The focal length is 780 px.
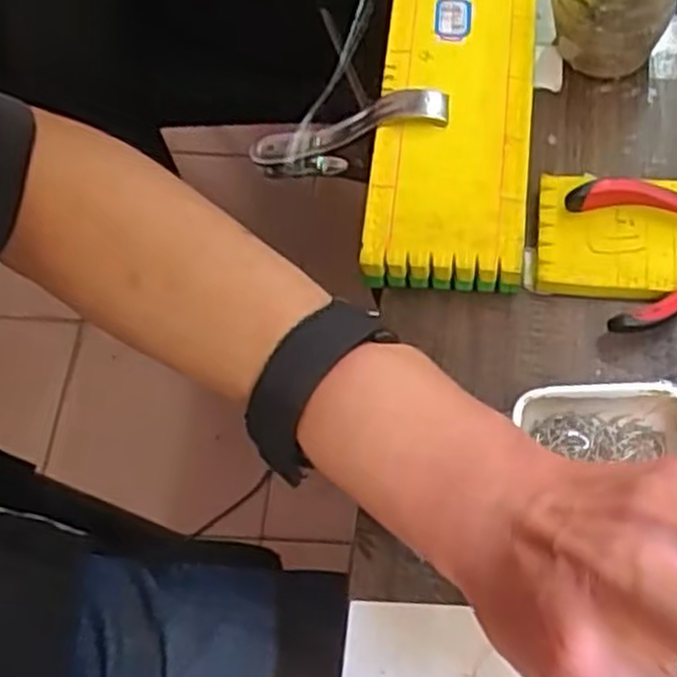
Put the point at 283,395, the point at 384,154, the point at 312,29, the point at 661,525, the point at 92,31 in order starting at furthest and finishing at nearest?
the point at 92,31 > the point at 312,29 > the point at 384,154 > the point at 283,395 > the point at 661,525

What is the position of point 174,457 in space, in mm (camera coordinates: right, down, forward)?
(-233, 183, 1237)

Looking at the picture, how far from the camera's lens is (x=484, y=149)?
1.356 feet

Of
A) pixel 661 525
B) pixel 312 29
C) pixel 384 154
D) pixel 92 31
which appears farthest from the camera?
pixel 92 31

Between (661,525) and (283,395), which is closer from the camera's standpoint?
(661,525)

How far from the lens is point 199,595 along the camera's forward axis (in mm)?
500

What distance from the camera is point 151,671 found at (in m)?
0.467

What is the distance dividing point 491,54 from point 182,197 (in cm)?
21.2

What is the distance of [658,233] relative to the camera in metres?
0.387

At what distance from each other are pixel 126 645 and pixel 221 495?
2.381 feet

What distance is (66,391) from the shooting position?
4.208 feet

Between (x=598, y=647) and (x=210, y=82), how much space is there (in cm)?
72.6

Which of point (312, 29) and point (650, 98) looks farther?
point (312, 29)

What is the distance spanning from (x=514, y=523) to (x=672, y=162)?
0.283m

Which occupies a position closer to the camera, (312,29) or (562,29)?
(562,29)

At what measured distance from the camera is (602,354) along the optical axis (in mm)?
375

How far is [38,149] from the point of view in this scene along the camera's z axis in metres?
0.331

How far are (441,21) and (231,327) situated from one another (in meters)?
0.256

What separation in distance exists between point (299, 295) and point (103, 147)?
10.9 centimetres

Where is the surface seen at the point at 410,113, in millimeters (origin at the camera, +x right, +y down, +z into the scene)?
(42, -117, 426)

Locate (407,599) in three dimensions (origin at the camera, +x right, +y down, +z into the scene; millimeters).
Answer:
(32, 117, 341)

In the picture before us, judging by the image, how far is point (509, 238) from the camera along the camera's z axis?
15.22 inches

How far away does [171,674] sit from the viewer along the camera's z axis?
17.63 inches
